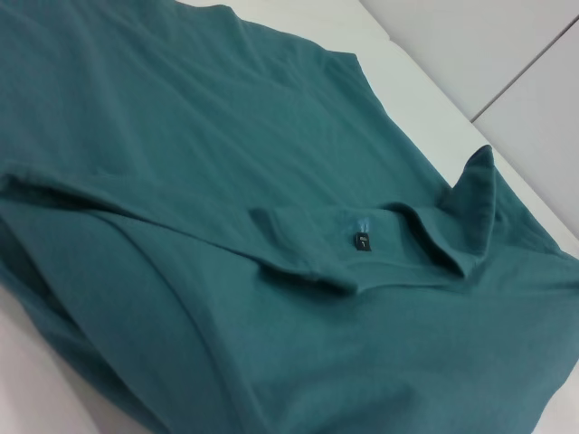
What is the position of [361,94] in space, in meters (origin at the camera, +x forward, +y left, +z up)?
(0.578, -0.081, 0.132)

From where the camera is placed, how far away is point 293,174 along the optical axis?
40.6 cm

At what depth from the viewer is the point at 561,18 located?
0.800m

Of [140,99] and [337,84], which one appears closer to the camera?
[140,99]

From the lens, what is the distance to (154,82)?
14.94 inches

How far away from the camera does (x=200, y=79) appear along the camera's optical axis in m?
0.422

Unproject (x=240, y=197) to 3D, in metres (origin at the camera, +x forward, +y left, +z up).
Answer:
(0.349, 0.027, 0.015)

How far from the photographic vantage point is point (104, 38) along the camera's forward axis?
37.9 centimetres

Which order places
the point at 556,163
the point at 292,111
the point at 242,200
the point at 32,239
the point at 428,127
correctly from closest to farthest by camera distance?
the point at 32,239, the point at 242,200, the point at 292,111, the point at 428,127, the point at 556,163

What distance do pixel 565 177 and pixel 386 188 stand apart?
18.47 inches

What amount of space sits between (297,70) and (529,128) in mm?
468

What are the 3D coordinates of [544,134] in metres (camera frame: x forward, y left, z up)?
(0.832, -0.390, 0.130)

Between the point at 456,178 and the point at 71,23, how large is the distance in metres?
0.460

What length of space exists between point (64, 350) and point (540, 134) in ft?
2.619

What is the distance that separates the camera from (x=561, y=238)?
0.759 meters

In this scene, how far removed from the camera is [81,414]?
20.5cm

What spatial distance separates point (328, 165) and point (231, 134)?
0.308 feet

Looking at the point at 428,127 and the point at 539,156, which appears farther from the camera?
the point at 539,156

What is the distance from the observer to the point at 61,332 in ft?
0.711

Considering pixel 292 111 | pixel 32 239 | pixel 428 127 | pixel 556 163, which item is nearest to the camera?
pixel 32 239

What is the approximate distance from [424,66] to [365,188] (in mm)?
548

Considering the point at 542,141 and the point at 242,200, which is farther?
the point at 542,141

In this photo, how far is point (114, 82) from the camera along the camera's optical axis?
1.150ft
